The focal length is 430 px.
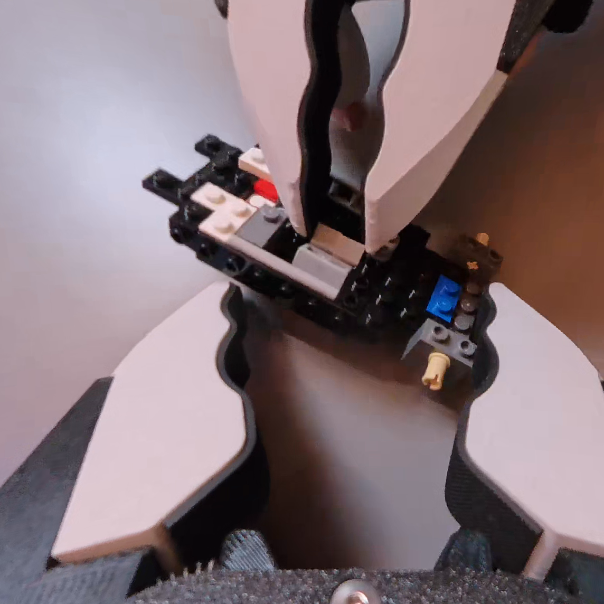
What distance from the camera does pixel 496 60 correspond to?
8.5 centimetres

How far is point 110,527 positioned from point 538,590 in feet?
0.189

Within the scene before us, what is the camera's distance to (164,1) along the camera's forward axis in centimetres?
19.5

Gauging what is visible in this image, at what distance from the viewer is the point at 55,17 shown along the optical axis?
0.197 m

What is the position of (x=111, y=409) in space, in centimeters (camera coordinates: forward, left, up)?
(8.4, 3.4, -2.0)

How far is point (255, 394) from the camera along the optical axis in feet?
0.458

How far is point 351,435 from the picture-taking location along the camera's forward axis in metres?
0.132

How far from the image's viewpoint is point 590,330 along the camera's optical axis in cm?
13.2

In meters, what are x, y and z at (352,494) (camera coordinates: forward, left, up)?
(0.126, -0.017, -0.059)

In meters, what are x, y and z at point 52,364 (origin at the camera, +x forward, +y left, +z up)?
(0.150, 0.078, -0.021)

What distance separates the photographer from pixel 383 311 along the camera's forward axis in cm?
11.7

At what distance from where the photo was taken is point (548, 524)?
56 mm

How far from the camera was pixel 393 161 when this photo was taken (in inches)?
4.01
